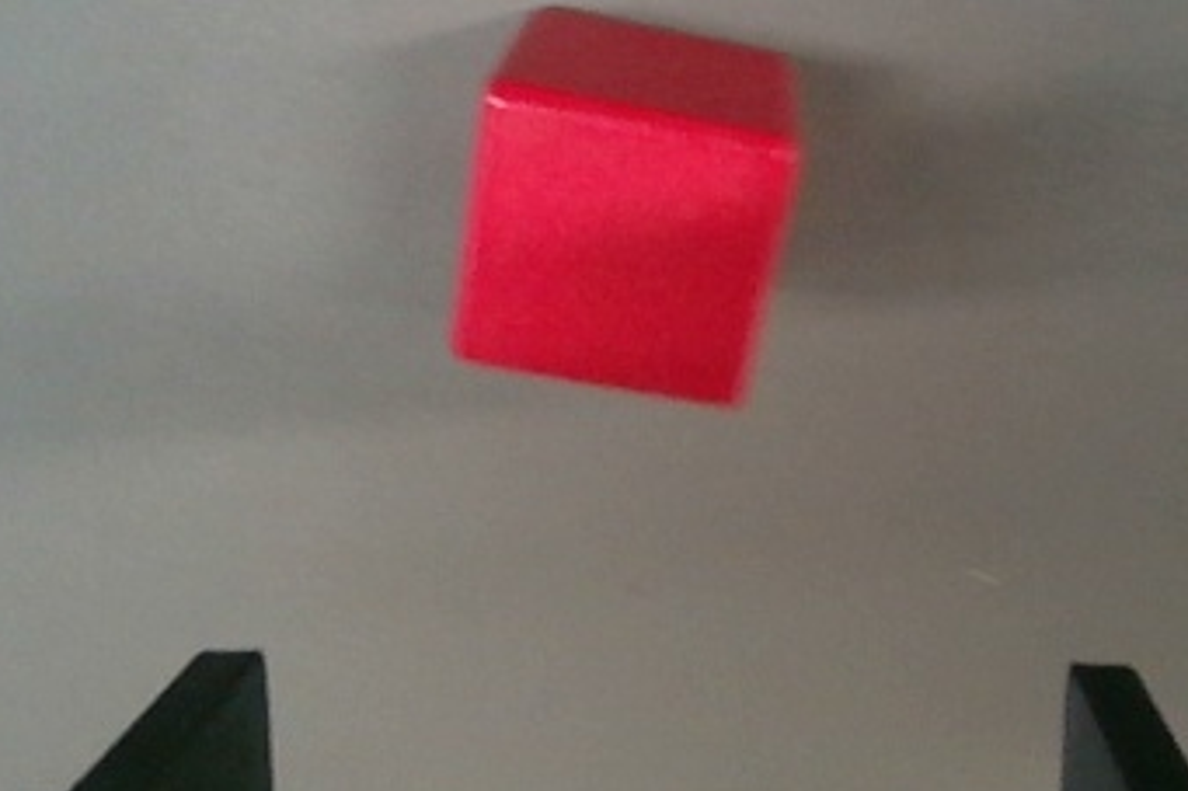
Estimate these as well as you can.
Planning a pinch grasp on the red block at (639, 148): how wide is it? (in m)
Around 0.050 m
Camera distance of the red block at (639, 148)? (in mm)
Around 214 mm
